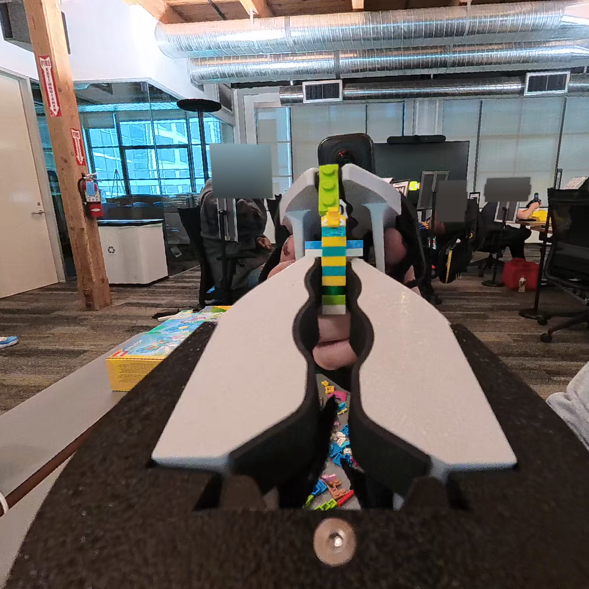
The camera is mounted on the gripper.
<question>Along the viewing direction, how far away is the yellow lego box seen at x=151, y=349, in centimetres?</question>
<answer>About 66.3 centimetres.</answer>
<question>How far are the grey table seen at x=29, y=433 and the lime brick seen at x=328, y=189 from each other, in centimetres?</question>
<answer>My estimate is 60.7 centimetres.</answer>
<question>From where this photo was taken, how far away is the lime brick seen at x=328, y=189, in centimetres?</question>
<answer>It's 13.8 centimetres away.</answer>
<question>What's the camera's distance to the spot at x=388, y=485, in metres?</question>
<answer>Close to 0.072 metres.</answer>
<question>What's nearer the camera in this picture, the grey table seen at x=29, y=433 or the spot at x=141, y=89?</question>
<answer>The nearer one is the grey table seen at x=29, y=433.</answer>
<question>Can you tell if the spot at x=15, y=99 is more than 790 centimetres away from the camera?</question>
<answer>no</answer>
